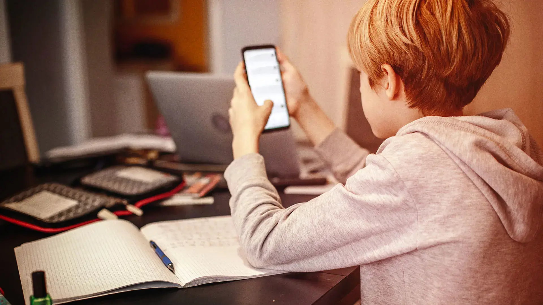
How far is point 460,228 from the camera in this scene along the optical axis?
0.57m

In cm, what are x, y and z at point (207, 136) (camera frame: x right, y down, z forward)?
(-18, -5, 126)

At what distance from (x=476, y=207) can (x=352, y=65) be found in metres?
0.85

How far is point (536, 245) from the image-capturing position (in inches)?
25.1

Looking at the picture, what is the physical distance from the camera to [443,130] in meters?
0.59

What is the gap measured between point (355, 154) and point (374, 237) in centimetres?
49

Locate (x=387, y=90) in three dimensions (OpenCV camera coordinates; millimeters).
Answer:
(184, -99, 700)

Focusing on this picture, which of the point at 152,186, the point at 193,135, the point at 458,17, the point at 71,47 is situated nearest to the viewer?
the point at 458,17

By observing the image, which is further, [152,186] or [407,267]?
[152,186]

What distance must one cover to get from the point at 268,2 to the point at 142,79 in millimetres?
1658

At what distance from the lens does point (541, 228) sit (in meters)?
0.63

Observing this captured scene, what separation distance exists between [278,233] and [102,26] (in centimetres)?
309

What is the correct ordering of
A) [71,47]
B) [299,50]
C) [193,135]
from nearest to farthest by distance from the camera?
[193,135] < [299,50] < [71,47]

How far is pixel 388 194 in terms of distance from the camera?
1.91 ft

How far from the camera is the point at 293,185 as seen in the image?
1137 mm

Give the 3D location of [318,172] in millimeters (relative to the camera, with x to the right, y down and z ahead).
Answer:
(135, 59, 1281)

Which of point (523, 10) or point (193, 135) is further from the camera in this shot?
point (193, 135)

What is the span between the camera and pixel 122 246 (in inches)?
29.5

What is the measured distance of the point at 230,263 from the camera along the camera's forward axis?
2.37 ft

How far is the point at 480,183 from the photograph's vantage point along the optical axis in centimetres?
56

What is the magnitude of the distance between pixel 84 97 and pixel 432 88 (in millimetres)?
3036

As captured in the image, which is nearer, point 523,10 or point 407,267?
point 407,267

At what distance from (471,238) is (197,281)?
15.3 inches
